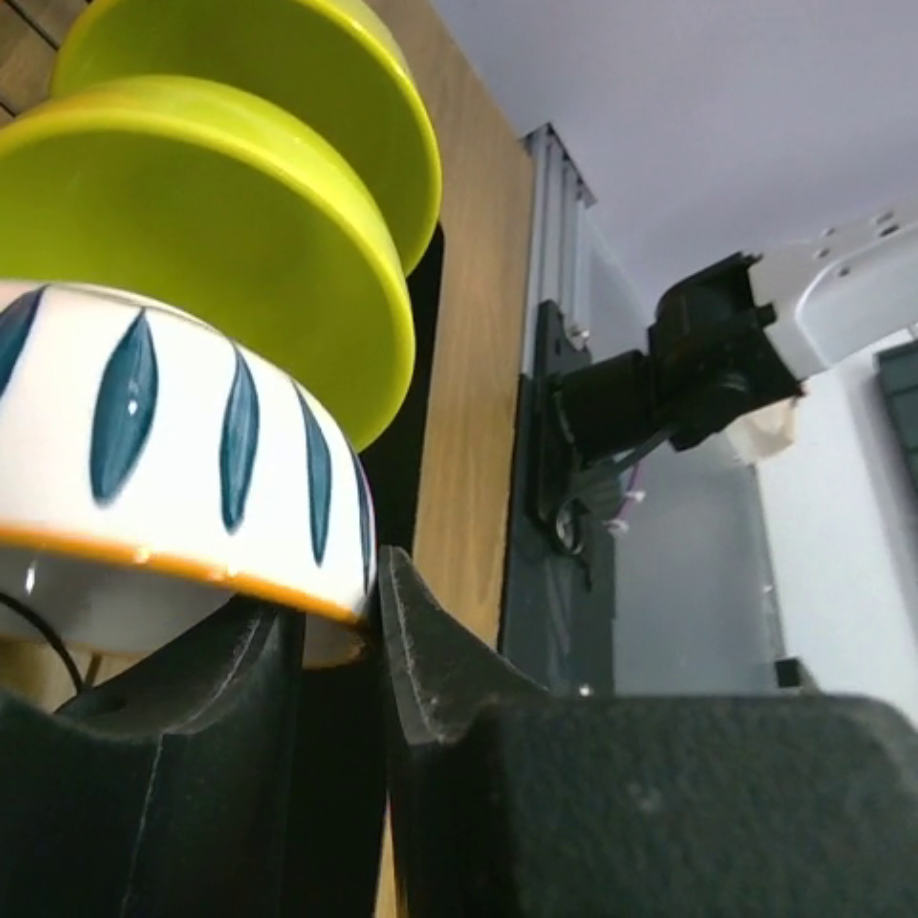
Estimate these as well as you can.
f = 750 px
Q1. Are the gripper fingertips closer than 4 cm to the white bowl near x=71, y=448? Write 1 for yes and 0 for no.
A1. 0

